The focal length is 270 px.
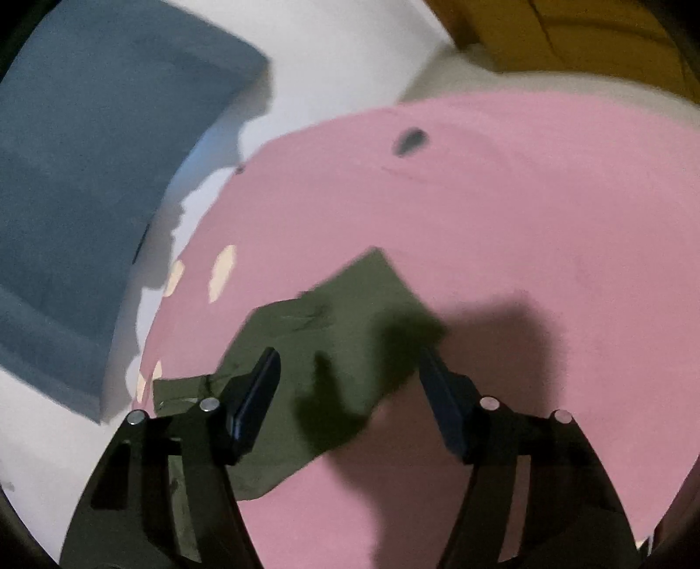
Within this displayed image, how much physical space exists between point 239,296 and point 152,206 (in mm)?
588

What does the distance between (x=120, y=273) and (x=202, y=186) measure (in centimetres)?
38.9

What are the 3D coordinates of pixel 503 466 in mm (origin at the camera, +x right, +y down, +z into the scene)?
(37, 44, 46)

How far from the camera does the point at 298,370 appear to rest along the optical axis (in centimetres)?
20.4

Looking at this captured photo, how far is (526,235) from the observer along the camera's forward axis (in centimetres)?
13.3

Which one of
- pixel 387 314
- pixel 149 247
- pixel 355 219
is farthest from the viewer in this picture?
pixel 149 247

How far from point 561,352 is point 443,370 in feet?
0.227

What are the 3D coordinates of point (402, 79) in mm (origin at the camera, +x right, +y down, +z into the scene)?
(261, -1025, 1053)

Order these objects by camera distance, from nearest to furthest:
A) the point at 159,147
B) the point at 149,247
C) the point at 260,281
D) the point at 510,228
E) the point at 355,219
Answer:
the point at 510,228 → the point at 355,219 → the point at 260,281 → the point at 159,147 → the point at 149,247

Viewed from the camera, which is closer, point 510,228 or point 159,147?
point 510,228

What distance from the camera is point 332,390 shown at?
0.177 m

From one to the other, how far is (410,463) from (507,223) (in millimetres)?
155

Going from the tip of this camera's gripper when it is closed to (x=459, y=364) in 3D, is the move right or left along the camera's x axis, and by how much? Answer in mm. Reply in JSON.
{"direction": "right", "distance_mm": 58}

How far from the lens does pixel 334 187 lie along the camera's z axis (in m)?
0.281

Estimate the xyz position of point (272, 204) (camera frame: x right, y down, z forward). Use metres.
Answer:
(-0.114, -0.115, 0.371)

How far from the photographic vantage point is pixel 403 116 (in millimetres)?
267

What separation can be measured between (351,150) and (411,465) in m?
0.314

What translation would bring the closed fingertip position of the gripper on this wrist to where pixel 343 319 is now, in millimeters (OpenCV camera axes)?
(-6, -10, 67)

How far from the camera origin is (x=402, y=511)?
0.368 ft

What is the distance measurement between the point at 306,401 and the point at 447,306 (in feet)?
0.402

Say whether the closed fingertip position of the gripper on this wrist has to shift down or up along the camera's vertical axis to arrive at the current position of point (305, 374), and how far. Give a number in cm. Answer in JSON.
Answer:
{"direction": "down", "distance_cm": 3.3}

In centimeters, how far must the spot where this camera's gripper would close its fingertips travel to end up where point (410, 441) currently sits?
6.2

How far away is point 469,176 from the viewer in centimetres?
17.6

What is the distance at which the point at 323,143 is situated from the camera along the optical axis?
35.7 centimetres

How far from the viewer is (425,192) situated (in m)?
0.198

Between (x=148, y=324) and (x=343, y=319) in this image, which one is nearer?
(x=343, y=319)

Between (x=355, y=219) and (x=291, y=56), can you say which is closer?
(x=355, y=219)
